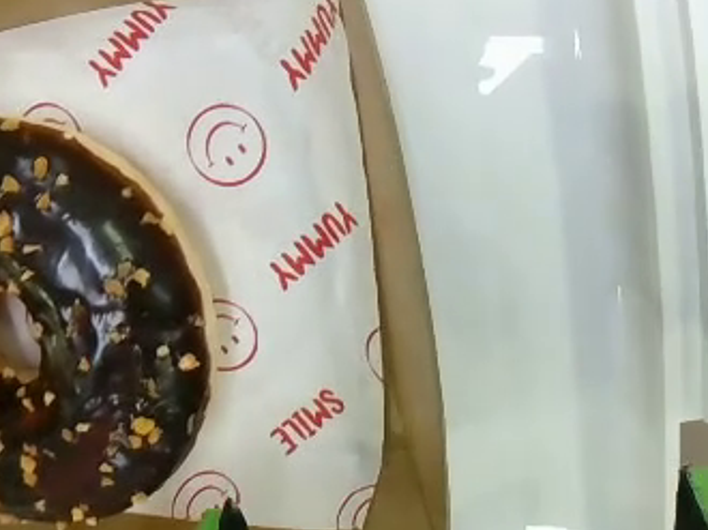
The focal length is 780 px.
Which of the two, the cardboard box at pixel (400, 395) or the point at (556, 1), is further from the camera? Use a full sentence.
Ranking the cardboard box at pixel (400, 395) and the point at (556, 1) by depth, the farther comes out as the cardboard box at pixel (400, 395).
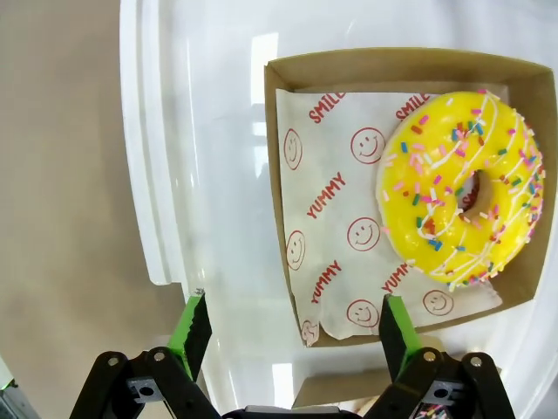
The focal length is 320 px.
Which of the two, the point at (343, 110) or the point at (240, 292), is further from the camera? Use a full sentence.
Ranking the point at (343, 110) and the point at (240, 292) by depth, the farther comes out as the point at (240, 292).
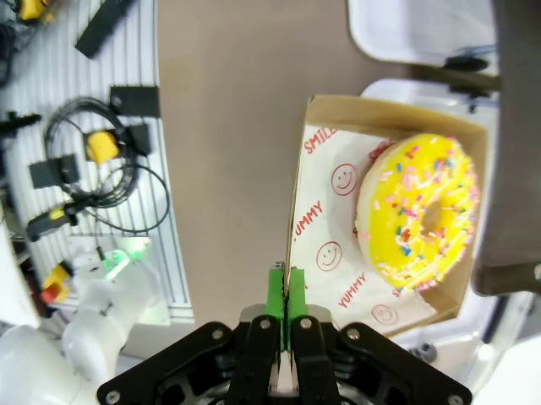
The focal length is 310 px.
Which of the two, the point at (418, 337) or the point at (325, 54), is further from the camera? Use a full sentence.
Ranking the point at (418, 337) and the point at (325, 54) by depth, the farther comes out as the point at (418, 337).
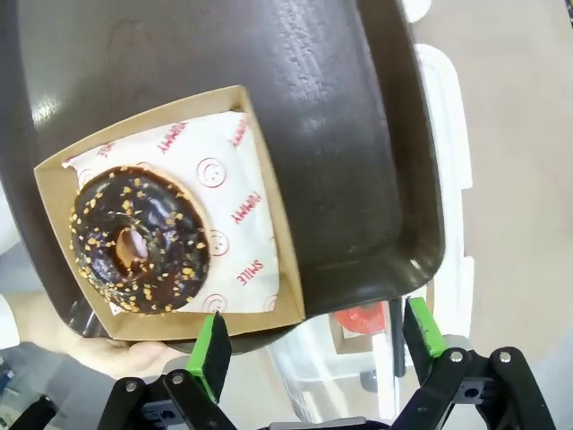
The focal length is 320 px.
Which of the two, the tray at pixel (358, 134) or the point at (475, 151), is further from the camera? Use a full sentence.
Ranking the tray at pixel (358, 134) and the point at (475, 151) by depth, the farther comes out as the point at (475, 151).
